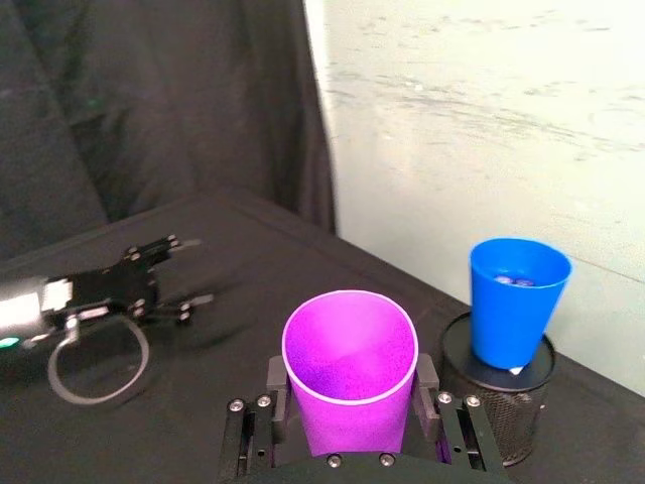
[request] Depth of point (x=616, y=468) from the viewer? Round it.
[reply] The depth is 31 cm.
[request] Point (x=71, y=449) from point (x=460, y=145), distance? Round it.
[reply] Somewhere around 70 cm.
[request] Does point (x=71, y=449) sit beyond the 90 cm mark from the camera? Return a boolean.
[reply] False
[request] Can you estimate how far point (x=204, y=222) is from point (x=150, y=193)? Round it.
[reply] approx 16 cm
[request] Work out how far point (x=143, y=233) is from point (x=616, y=468). Round it.
[reply] ~71 cm
